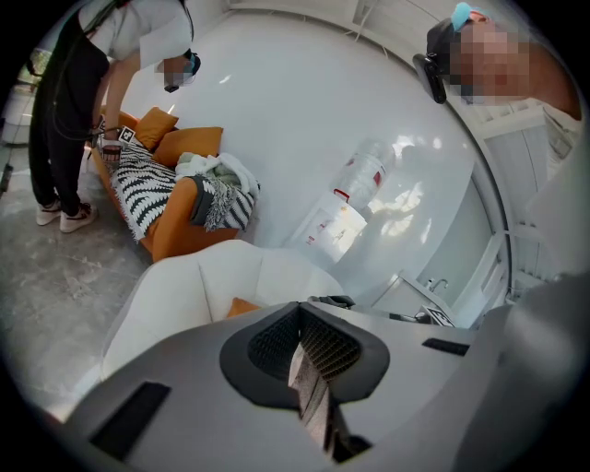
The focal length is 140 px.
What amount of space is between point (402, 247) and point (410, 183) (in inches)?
21.48

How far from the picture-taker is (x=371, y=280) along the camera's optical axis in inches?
43.30

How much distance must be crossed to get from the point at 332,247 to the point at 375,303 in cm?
87.0

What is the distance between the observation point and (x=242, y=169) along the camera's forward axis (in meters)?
0.71

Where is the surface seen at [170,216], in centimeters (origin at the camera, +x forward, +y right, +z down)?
(37.0, -41.7, -6.9)

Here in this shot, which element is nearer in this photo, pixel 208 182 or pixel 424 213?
pixel 208 182

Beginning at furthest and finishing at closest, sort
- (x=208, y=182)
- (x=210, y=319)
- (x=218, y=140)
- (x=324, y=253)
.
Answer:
(x=218, y=140), (x=324, y=253), (x=208, y=182), (x=210, y=319)

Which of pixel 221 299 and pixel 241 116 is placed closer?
pixel 221 299

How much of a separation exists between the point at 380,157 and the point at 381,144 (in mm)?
102

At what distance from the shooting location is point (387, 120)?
83.1cm

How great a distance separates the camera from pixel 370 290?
1119 mm

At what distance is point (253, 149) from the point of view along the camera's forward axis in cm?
92.2

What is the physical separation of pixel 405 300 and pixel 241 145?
1.75 metres

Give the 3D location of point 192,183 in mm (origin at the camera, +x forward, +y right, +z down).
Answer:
(375, -333, -172)

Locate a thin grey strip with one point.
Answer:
(311, 383)

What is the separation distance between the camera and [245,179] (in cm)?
69.9

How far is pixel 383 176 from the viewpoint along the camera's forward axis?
0.71 metres

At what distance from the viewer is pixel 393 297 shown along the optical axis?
101.0 cm
